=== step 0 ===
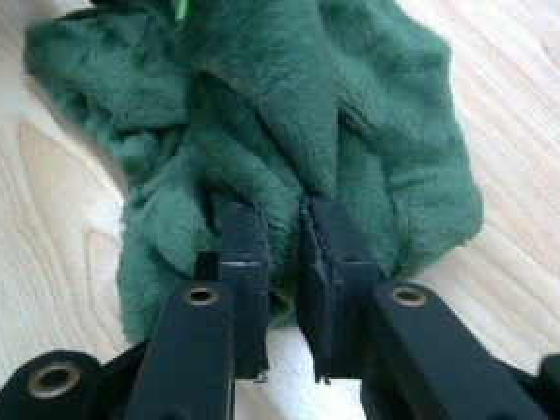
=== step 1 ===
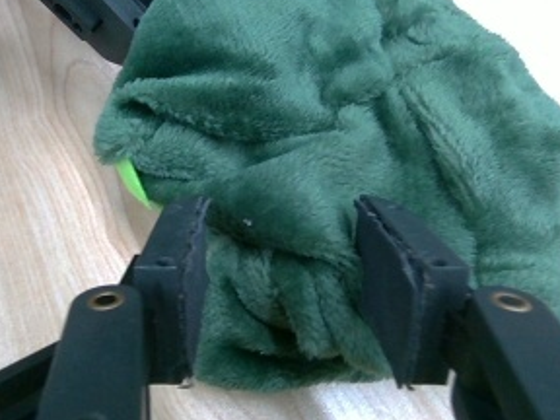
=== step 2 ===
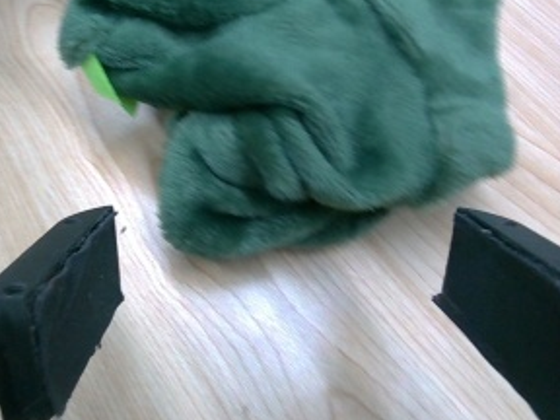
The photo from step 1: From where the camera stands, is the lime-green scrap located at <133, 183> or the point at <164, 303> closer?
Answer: Closer: the point at <164, 303>
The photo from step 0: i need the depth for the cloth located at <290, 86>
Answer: The camera is 93 mm from the cloth located at <290, 86>.
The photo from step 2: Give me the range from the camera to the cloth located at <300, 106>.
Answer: That's 110 mm.
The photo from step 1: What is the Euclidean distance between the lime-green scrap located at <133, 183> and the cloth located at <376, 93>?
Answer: It's about 75 mm.
